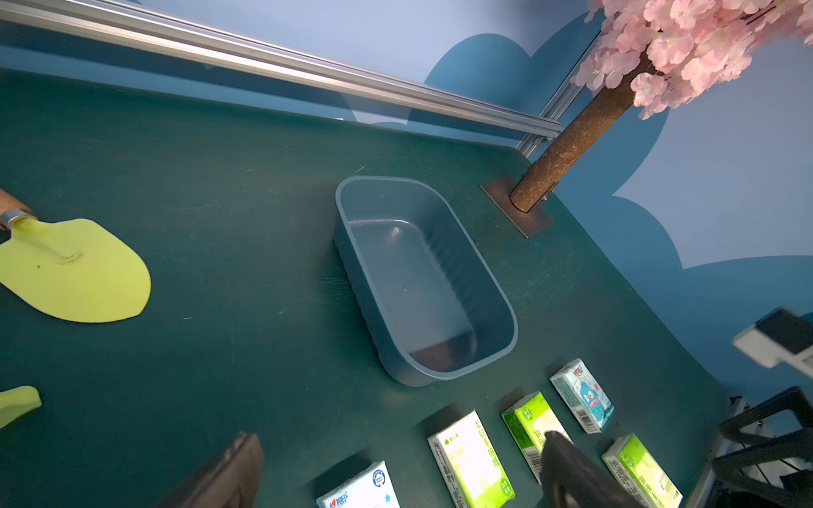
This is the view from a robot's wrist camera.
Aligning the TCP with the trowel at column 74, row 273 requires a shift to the left.
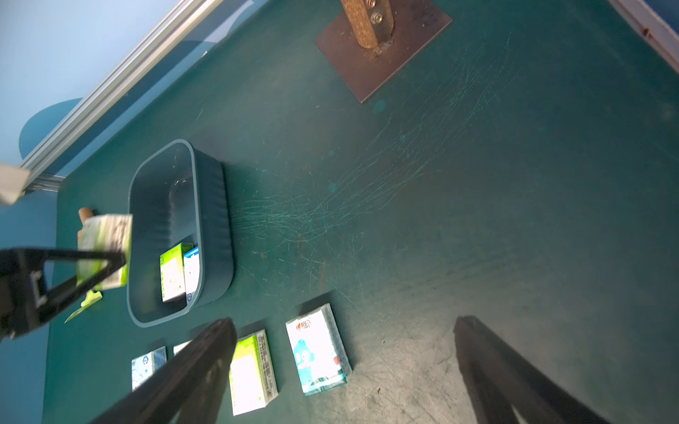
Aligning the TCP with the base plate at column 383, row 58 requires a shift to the right.
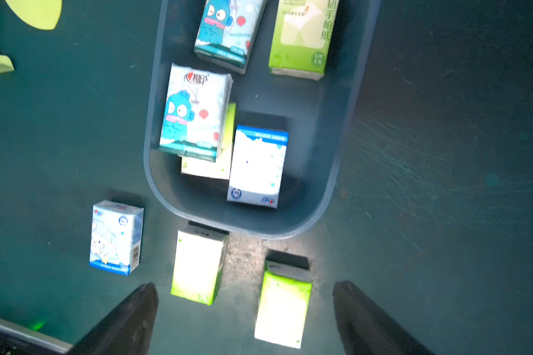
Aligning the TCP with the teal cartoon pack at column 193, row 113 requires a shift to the left.
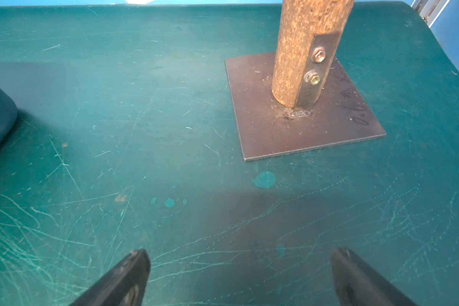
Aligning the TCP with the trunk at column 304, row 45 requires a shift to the right.
